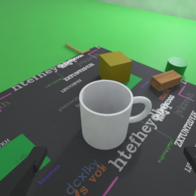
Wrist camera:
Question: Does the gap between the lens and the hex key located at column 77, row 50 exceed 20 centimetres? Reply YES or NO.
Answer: YES

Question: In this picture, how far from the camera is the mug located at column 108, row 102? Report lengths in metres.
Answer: 0.295 metres

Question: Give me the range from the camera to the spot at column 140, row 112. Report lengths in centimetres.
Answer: 32.1 centimetres

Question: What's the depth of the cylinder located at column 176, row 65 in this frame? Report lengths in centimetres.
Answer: 39.8 centimetres

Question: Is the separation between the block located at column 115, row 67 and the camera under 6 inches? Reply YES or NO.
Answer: NO

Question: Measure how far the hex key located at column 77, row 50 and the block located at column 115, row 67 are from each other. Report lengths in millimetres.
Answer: 190 millimetres

